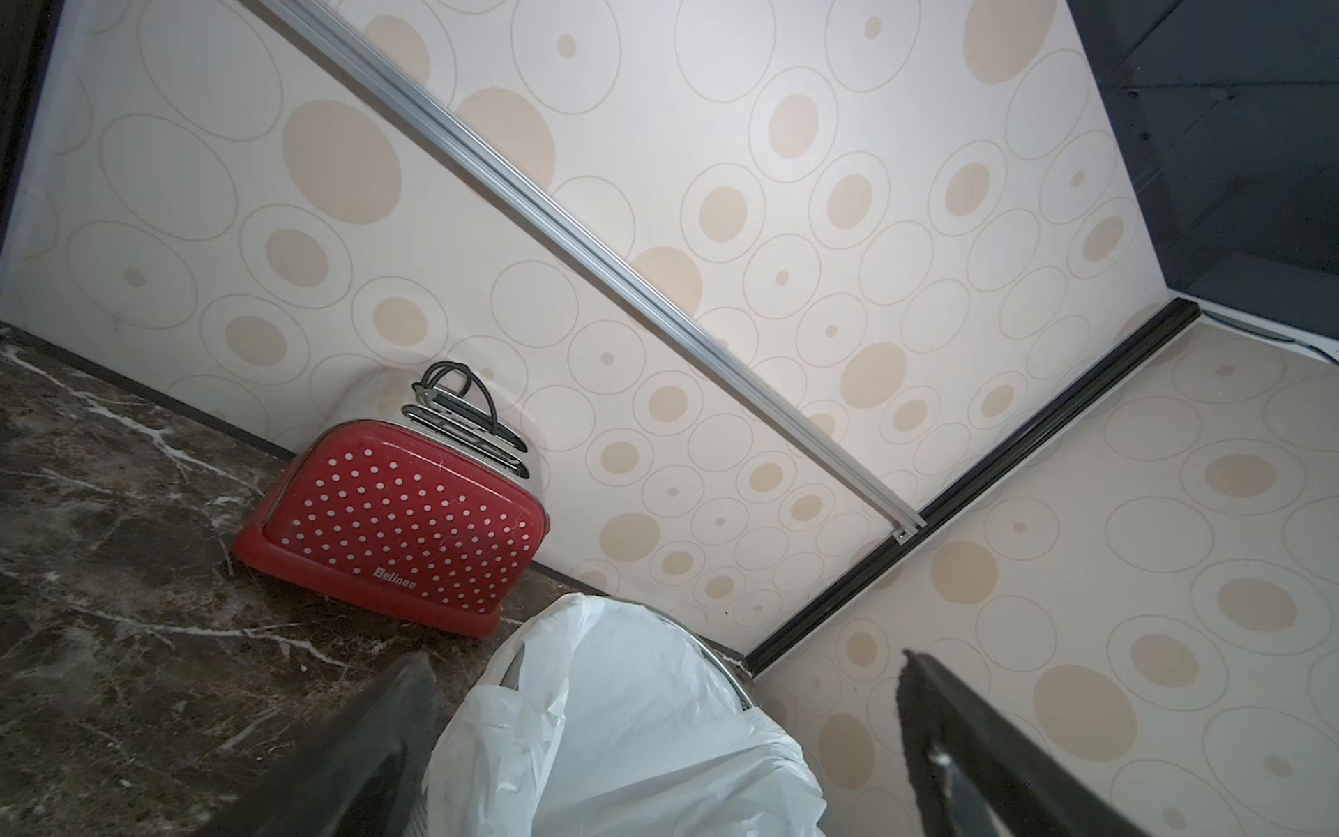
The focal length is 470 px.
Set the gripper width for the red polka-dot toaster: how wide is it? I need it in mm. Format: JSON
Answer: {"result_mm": 243}
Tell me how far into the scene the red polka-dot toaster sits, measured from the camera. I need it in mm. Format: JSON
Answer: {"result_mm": 475}
